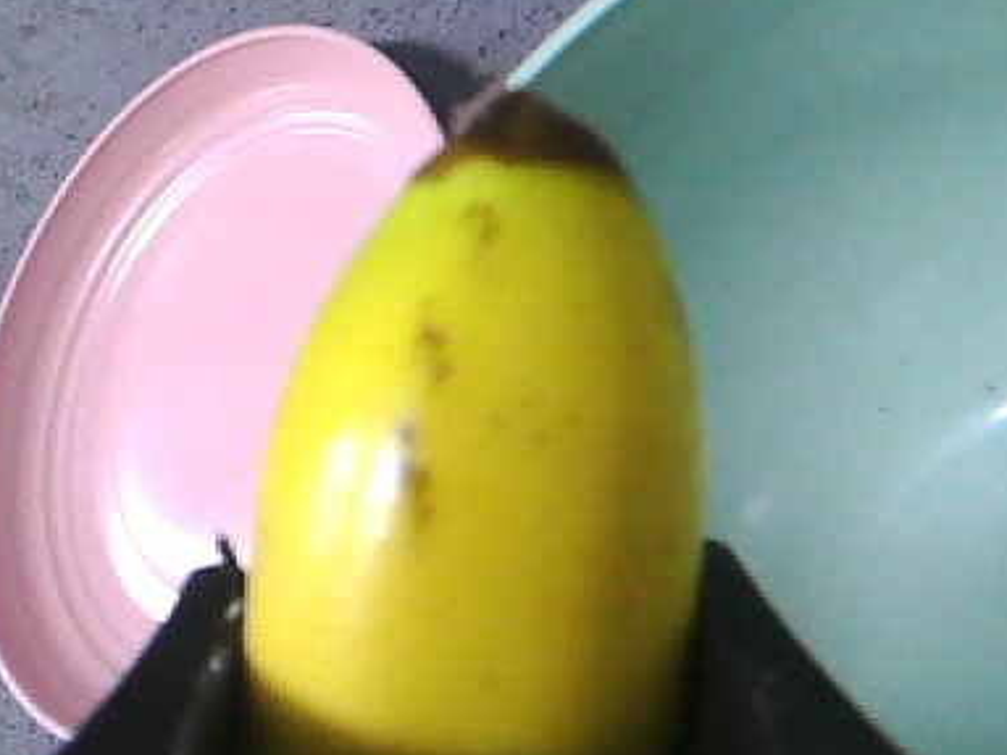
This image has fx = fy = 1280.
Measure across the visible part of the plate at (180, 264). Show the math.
Real size ≈ 19.4 cm
Edges: (7, 682), (309, 27)
Size in the image = √((309 - 7)² + (682 - 27)²) = 721 px
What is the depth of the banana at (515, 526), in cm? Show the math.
Real size ≈ 3.0 cm
Edges: (258, 519), (697, 532)
Size in the image = √((697 - 258)² + (532 - 519)²) = 439 px
Depth = focal length × real size / size in the image = 1280 × 3.0 / 439 = 8.7 cm
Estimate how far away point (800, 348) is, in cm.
23.0
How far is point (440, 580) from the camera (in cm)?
8.0
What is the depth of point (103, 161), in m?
0.404
